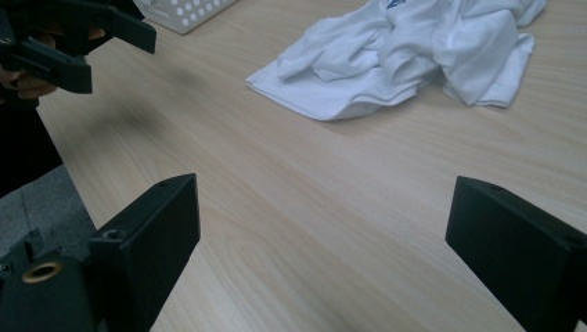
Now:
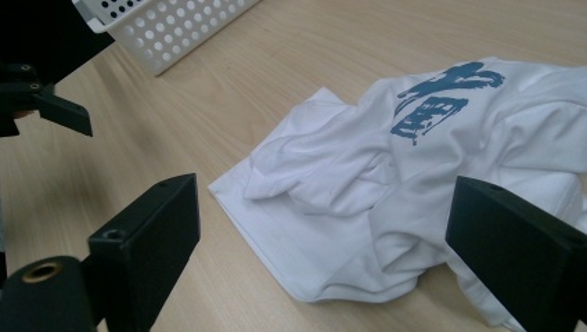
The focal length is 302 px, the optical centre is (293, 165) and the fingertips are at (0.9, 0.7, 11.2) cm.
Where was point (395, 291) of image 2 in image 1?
[402, 96]
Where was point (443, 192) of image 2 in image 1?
[428, 22]
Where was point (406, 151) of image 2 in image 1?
[399, 9]
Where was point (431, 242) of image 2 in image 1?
[422, 51]
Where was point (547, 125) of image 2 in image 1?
out of view
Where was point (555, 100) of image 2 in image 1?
out of view
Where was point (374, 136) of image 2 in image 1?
[376, 17]
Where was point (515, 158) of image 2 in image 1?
[472, 7]
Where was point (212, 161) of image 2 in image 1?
[244, 70]
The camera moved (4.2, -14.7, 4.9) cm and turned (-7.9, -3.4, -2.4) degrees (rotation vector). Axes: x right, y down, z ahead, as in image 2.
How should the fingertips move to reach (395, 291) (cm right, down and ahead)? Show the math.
In image 1: (402, 96)
Lens distortion: small
With the camera's turn undone = (402, 96) rotated by (7.9, 3.4, 2.4) degrees = (432, 54)
Shift in y = 54 - 291 = -237 px
Pixels from centre = 54 - 165 = -111 px
Depth = (focal length × move down - pixels from centre × move ahead) / shift = (302 × (-14.7) - (-111) × 4.9) / (-237) = (-4439.4 - (-543.9)) / (-237) = -3895.5 / (-237) = 16.4 cm
Right of the camera = (x - centre x) × depth / focal length = (395 - 293) × 16.4 / 302 = 5.5 cm
Down from the camera = (y - centre y) × depth / focal length = (291 - 165) × 16.4 / 302 = 6.8 cm
From the fingertips = (right, down, depth) - fingertips = (5.5, 6.8, 16.4) - (0.9, 0.7, 11.2) = (4.6, 6.1, 5.2) cm
Between the fingers? no
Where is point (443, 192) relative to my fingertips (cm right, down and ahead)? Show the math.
In image 1: (428, 22)
Lens distortion: small
With the camera's turn undone = (428, 22) rotated by (7.9, 3.4, 2.4) degrees = (470, -31)
Shift in y = -31 - 192 = -223 px
Pixels from centre = -31 - 165 = -196 px
Depth = (focal length × move down - pixels from centre × move ahead) / shift = (302 × (-14.7) - (-196) × 4.9) / (-223) = (-4439.4 - (-960.4)) / (-223) = -3479 / (-223) = 15.6 cm
Right of the camera = (x - centre x) × depth / focal length = (443 - 293) × 15.6 / 302 = 7.7 cm
Down from the camera = (y - centre y) × depth / focal length = (192 - 165) × 15.6 / 302 = 1.4 cm
From the fingertips = (right, down, depth) - fingertips = (7.7, 1.4, 15.6) - (0.9, 0.7, 11.2) = (6.8, 0.7, 4.4) cm
Between the fingers? no
